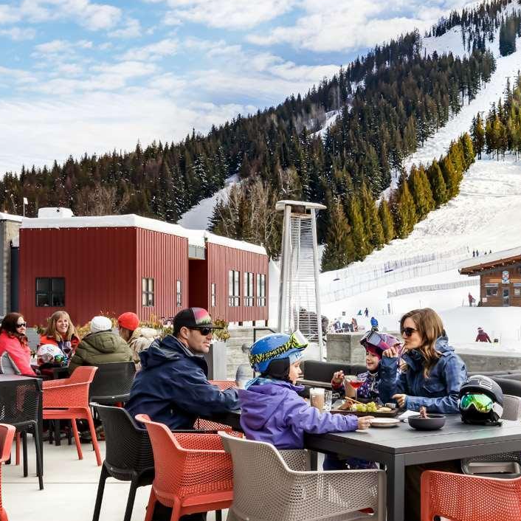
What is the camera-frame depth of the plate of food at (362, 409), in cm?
435.9
